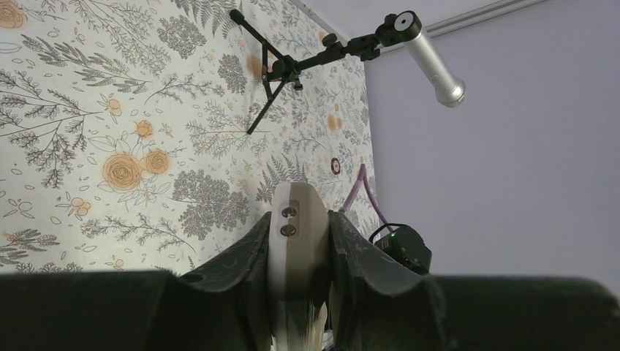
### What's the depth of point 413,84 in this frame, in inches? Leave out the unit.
35.8

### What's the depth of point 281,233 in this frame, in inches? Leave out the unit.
4.2

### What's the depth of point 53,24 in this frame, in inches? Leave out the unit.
11.3

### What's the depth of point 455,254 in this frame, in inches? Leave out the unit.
32.9

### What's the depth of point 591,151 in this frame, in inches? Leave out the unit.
27.2

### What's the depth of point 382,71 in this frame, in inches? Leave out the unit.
37.9

